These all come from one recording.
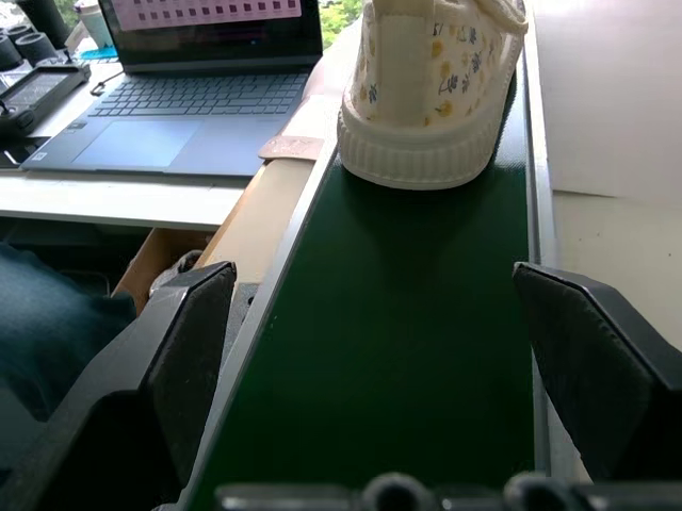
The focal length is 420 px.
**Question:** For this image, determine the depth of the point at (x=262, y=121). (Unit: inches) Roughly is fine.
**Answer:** 19 inches

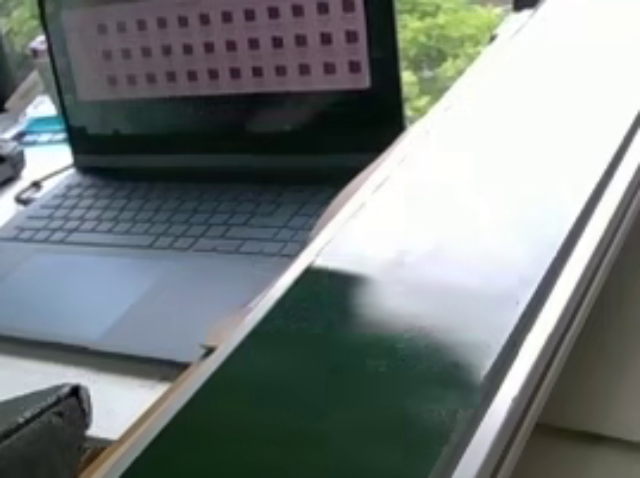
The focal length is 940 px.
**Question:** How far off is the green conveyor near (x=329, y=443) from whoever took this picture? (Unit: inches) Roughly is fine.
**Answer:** 9 inches

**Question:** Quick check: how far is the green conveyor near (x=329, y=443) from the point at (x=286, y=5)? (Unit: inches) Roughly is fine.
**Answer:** 20 inches

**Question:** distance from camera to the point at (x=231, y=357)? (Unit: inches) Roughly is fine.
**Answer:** 11 inches

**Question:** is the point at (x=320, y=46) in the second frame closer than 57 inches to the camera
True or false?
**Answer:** true

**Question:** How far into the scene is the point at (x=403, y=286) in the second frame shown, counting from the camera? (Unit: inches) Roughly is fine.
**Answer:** 11 inches

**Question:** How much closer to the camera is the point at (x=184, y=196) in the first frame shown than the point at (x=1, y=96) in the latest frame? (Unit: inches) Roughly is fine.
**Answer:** 27 inches

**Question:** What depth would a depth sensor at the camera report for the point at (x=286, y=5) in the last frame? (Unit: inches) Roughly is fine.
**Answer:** 27 inches

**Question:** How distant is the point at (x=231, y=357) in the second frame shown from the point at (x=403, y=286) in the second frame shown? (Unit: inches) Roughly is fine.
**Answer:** 2 inches

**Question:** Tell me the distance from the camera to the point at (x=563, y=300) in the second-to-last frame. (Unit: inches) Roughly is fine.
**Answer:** 3 inches

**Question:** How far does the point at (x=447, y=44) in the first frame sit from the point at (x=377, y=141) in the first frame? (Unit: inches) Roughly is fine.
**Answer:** 2 inches

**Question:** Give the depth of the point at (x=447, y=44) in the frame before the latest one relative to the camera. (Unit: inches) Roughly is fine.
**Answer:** 6 inches

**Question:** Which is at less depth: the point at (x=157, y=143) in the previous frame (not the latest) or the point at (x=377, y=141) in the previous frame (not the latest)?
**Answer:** the point at (x=377, y=141) in the previous frame (not the latest)

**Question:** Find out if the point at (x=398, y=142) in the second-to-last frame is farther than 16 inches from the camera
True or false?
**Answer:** false

